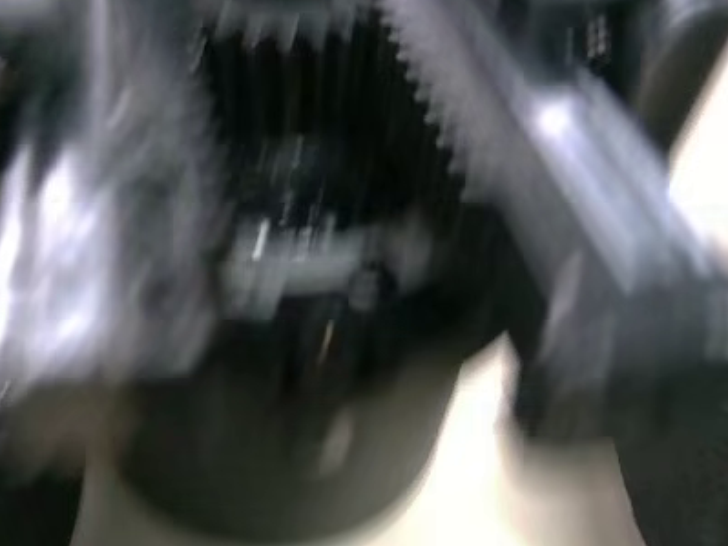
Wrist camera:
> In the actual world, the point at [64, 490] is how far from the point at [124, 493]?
13mm
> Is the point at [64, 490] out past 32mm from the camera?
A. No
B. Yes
B
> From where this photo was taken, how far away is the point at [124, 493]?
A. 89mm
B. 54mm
A
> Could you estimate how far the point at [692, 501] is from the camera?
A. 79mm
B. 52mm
A
